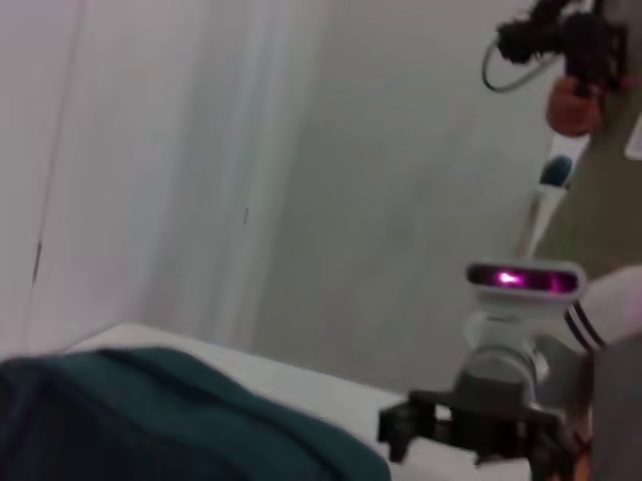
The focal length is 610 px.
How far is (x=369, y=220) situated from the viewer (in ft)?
5.59

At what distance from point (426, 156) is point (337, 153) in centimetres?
24.6

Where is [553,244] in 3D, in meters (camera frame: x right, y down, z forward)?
(0.400, 0.001, 1.032)

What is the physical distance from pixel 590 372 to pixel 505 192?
72.0 centimetres

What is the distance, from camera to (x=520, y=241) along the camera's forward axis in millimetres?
1703

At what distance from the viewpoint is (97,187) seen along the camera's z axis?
721mm

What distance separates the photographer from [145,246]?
35.22 inches

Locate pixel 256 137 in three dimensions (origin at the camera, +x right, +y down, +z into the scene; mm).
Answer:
(-124, -224, 1293)

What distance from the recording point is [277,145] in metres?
1.48

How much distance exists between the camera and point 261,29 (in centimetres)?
114.2

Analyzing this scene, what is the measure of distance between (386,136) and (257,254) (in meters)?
0.48

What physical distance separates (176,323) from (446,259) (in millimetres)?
875

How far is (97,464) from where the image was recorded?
234 millimetres

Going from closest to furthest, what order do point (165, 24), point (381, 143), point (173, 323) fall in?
point (165, 24) → point (173, 323) → point (381, 143)

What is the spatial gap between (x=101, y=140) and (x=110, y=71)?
0.08 meters

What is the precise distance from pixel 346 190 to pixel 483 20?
22.58 inches

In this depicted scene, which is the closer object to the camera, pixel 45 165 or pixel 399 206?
pixel 45 165

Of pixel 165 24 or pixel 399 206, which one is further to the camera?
pixel 399 206

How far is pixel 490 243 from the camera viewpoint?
67.11 inches

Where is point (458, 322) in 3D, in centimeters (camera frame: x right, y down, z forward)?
(40.7, 22.3, 173.2)

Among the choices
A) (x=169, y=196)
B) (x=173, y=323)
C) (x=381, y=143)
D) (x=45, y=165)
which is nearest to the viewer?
(x=45, y=165)

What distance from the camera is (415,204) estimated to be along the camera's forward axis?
1699 mm
